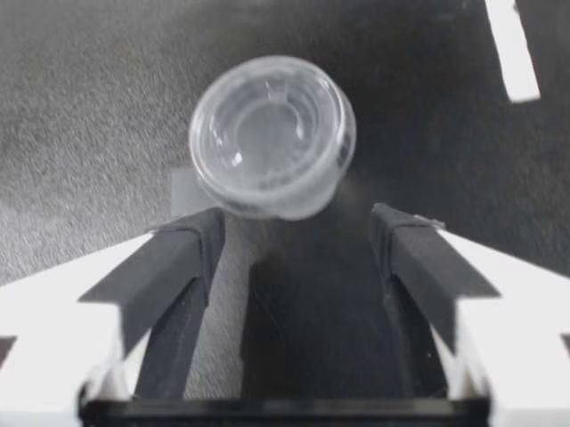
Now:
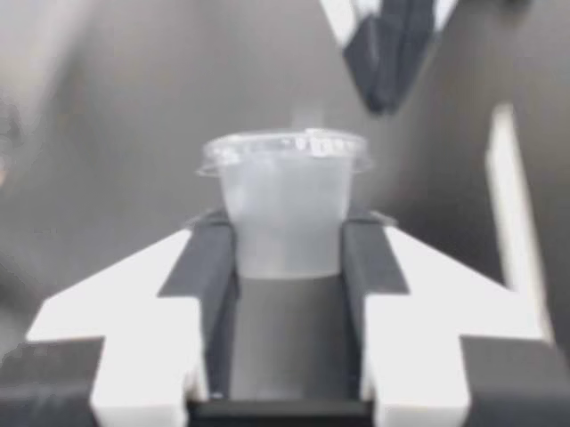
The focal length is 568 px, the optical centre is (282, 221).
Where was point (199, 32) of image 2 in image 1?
out of view
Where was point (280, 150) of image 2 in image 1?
moved
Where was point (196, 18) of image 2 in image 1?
out of view
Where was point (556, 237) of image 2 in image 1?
out of view
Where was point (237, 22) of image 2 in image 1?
out of view
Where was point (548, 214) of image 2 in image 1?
out of view
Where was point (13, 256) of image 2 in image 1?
out of view
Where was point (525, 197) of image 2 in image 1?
out of view
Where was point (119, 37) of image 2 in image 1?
out of view
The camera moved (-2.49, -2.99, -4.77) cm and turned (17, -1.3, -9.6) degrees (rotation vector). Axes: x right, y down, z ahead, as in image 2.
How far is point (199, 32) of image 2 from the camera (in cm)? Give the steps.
Match in image 1: out of view, so can't triangulate
Estimated depth ≈ 42.2 cm
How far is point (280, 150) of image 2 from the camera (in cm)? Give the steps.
Match in image 1: it moved, so can't triangulate
Estimated depth ≈ 10.2 cm
